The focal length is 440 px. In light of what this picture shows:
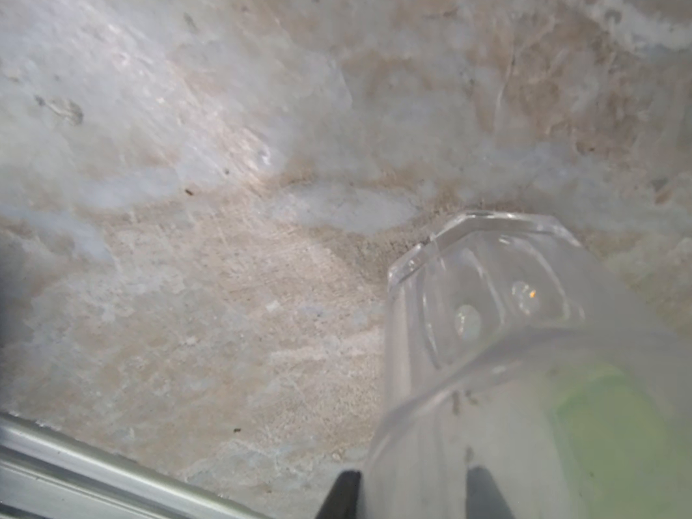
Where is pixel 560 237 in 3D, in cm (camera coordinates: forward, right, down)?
(11.8, 6.2, -0.6)

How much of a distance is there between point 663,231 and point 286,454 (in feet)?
0.48

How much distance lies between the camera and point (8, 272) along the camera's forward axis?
129 millimetres

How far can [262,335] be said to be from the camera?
13.9 centimetres

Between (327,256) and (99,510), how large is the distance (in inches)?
5.46

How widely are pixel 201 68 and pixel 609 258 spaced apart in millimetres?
119

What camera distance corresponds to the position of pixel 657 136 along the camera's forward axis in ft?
0.33

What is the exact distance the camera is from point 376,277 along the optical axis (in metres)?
0.13

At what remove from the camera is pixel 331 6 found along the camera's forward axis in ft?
0.30

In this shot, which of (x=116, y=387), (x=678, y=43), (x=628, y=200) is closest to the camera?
(x=678, y=43)

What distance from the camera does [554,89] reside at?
0.320 ft

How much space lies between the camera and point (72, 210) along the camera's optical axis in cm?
11.9

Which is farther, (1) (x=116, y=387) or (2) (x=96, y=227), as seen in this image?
(1) (x=116, y=387)

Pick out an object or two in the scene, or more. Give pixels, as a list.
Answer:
- clear tumbler (500, 289)

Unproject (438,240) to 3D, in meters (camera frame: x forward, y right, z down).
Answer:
(0.120, 0.026, -0.005)

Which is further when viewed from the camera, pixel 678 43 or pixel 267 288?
pixel 267 288

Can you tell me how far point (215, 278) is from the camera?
0.421 ft

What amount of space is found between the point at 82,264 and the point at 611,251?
5.77 inches
